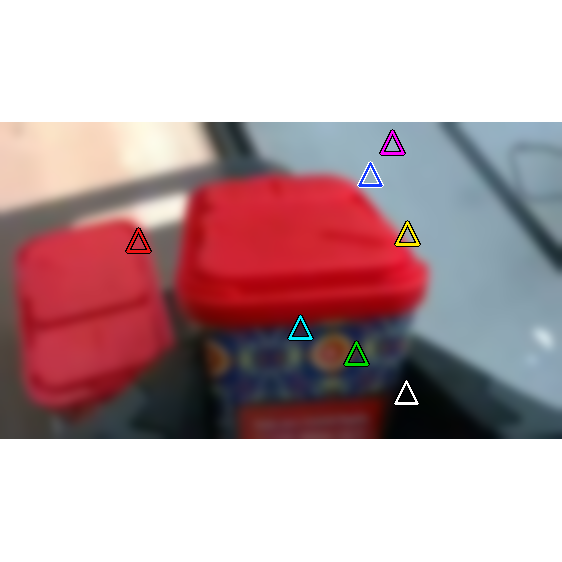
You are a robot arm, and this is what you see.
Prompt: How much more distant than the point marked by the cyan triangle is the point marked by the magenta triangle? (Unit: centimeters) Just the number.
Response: 149.5

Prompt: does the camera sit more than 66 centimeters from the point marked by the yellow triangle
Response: yep

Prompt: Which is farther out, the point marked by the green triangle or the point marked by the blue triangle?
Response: point marked by the blue triangle

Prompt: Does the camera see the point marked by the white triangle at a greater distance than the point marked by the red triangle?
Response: nope

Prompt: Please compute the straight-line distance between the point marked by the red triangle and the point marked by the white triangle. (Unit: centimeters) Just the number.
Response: 11.4

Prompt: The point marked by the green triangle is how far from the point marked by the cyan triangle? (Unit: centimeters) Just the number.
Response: 1.2

